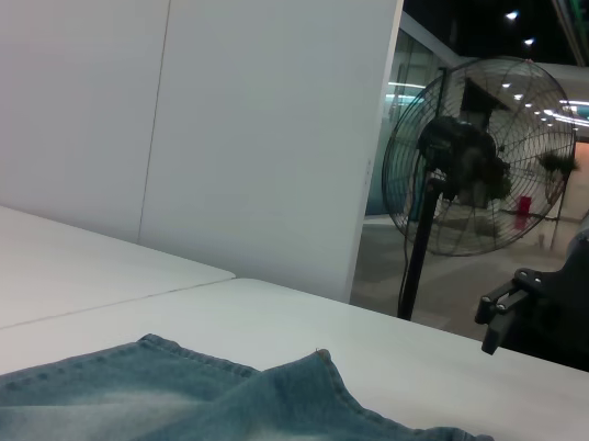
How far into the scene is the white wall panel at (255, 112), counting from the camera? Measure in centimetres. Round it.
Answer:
Somewhere near 105 cm.
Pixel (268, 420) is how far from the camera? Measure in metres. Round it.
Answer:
Estimated at 0.48 m.
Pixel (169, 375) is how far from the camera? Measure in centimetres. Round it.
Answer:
The camera is 55 cm from pixel (169, 375).
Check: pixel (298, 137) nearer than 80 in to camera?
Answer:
Yes.
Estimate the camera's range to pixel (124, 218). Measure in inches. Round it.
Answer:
I'd say 45 in.
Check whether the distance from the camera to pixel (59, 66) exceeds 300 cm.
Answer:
No.
